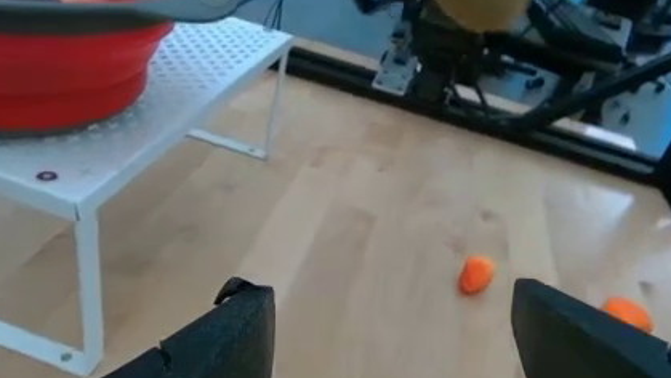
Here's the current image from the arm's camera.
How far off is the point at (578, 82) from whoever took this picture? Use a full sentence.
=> Relative to the camera, the point at (578, 82) sits at a depth of 1.055m.
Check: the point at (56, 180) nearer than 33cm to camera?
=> yep
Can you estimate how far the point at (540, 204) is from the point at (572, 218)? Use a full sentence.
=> The Euclidean distance from the point at (572, 218) to the point at (540, 204) measures 0.040m.
